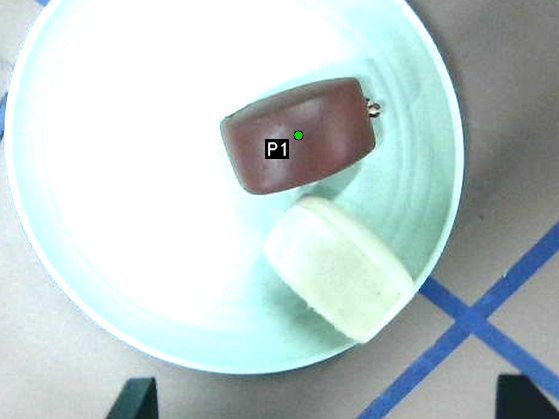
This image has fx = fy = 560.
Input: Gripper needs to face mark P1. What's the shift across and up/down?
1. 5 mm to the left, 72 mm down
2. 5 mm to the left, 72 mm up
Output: 2.
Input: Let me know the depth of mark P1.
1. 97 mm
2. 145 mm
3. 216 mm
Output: 3.
